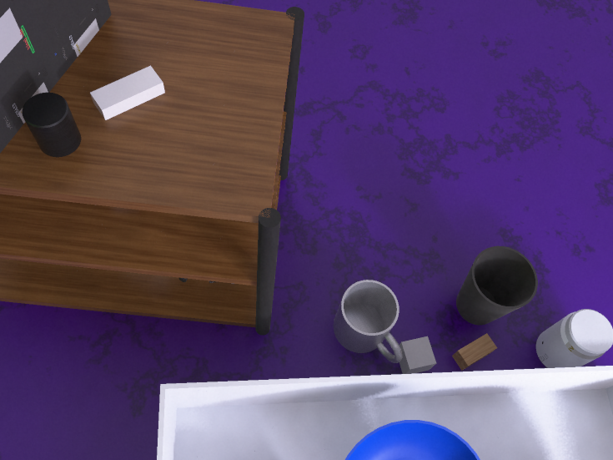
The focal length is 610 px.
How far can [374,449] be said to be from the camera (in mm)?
703

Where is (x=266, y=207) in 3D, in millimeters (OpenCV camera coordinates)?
(-36, -20, 554)

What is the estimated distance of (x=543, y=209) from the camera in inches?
38.20

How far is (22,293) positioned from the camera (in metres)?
0.83

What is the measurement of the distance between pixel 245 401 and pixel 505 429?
349mm

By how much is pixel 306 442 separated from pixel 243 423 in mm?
85

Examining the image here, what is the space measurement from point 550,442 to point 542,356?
11.3cm

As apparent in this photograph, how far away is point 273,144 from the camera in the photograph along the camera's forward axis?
0.58m

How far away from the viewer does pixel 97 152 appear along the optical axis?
56.5cm

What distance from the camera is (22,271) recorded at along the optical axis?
2.755 feet

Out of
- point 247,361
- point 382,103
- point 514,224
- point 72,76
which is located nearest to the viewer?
point 72,76

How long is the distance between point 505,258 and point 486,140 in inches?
10.81

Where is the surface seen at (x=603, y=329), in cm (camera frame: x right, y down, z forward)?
(38.1, 12.7, 77.6)

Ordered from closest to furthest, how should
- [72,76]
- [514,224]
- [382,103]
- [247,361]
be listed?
[72,76] < [247,361] < [514,224] < [382,103]

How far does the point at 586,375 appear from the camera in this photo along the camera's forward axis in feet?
2.47

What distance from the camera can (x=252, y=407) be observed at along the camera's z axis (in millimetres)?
794

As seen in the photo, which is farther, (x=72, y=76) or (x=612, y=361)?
(x=612, y=361)

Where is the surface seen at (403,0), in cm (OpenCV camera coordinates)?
(18.2, -43.2, 115.1)

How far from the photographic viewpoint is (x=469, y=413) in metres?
0.81

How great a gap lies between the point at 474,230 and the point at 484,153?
0.15 metres

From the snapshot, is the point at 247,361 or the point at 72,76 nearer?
the point at 72,76

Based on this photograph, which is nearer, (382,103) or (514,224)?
(514,224)

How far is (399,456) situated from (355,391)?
9.3cm
